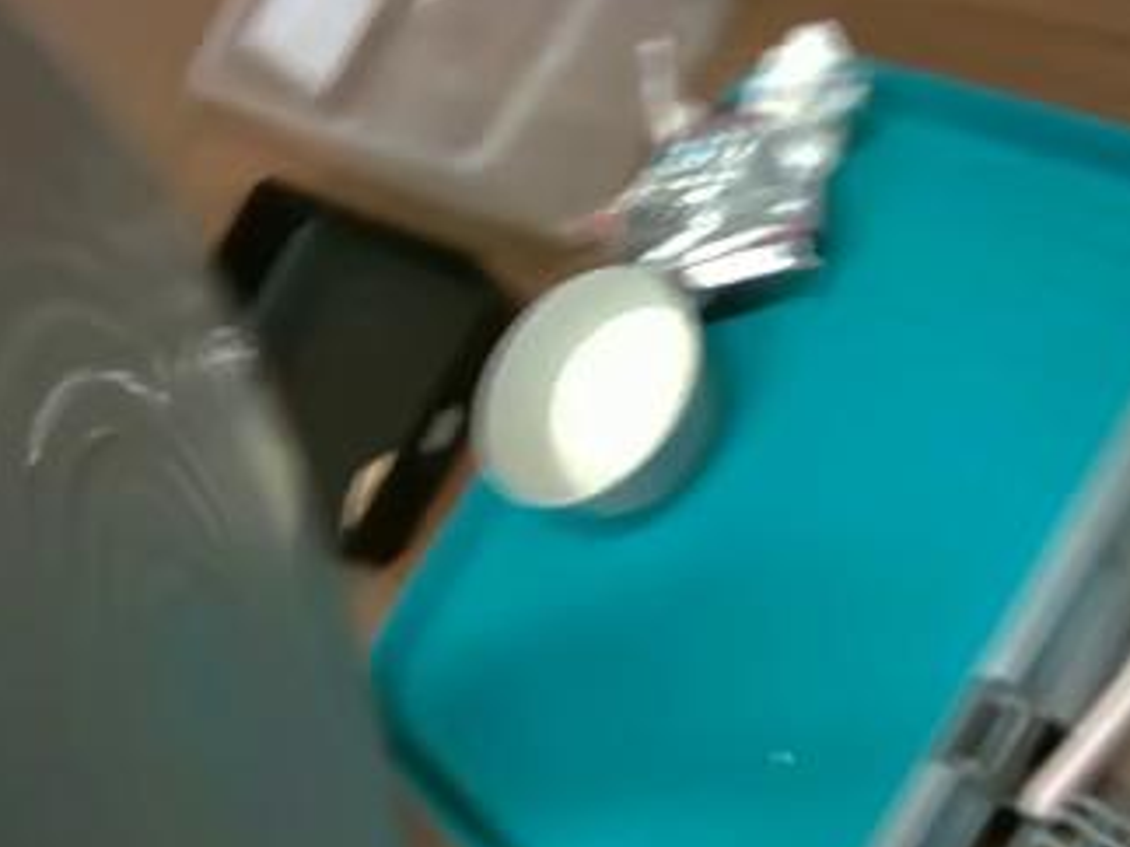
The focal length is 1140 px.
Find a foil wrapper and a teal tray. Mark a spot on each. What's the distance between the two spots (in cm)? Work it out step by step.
Foil wrapper: at (718, 215), depth ≈ 52.0 cm
Teal tray: at (673, 673), depth ≈ 50.6 cm
Offset in the image plane ≈ 20.9 cm
Depth offset = 52.0 − 50.6 = 1.4 cm
Total distance = √(offset in the image plane² + depth offset²) = √(20.9² + 1.4²) = 20.9 cm
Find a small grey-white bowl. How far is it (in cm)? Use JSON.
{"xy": [592, 404], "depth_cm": 56.9}
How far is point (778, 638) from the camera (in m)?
0.484
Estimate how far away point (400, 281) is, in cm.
70.0
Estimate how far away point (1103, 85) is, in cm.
49.1
